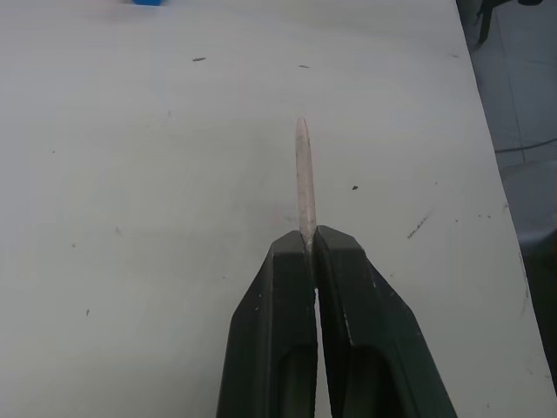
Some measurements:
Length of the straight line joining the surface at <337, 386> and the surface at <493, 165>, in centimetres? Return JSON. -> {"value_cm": 15.0}
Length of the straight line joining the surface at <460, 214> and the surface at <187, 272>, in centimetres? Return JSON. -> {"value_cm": 12.1}
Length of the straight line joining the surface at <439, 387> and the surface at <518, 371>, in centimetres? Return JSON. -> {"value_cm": 9.2}
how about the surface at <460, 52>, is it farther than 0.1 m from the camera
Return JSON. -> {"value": true}
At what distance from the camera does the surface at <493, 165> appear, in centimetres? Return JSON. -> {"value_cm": 16.8}
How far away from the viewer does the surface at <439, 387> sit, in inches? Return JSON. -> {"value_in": 2.2}
